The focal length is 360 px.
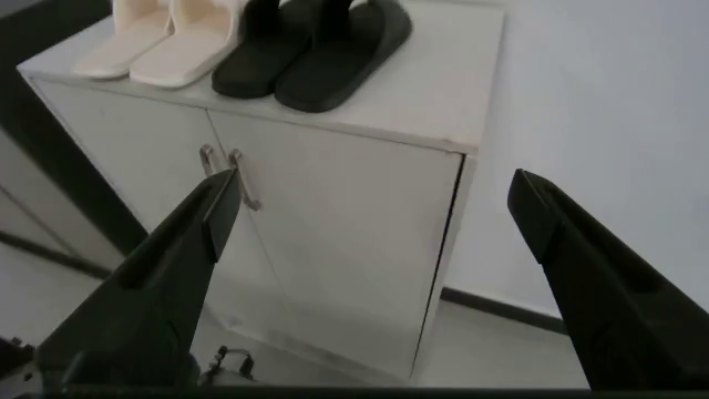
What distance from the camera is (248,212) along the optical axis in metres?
0.458

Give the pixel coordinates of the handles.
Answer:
[246, 186]

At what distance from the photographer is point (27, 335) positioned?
0.813 m

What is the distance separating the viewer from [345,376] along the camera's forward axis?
71.9cm
